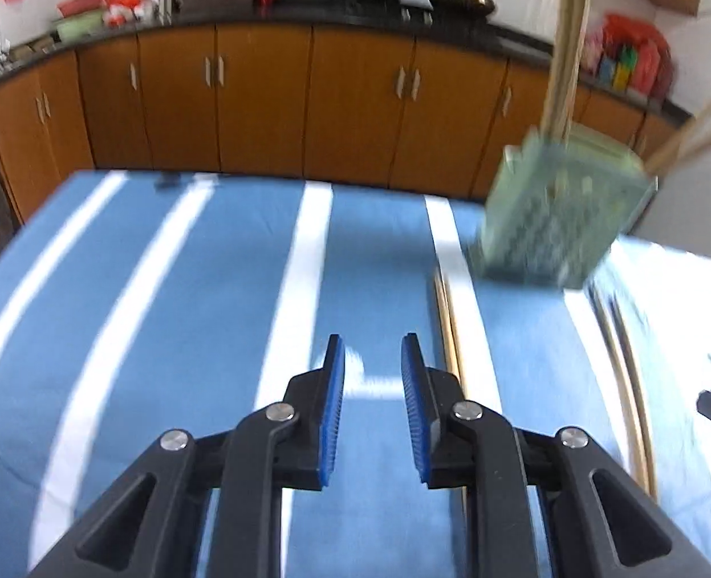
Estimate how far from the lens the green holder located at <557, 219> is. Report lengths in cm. 24.5 cm.
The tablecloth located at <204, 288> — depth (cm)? 25.5 cm.
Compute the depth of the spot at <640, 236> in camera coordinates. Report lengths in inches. 60.2 in.
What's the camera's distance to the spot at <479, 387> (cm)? 22.5 cm.
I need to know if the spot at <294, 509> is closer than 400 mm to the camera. Yes.
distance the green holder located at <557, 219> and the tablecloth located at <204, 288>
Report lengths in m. 0.286 m.
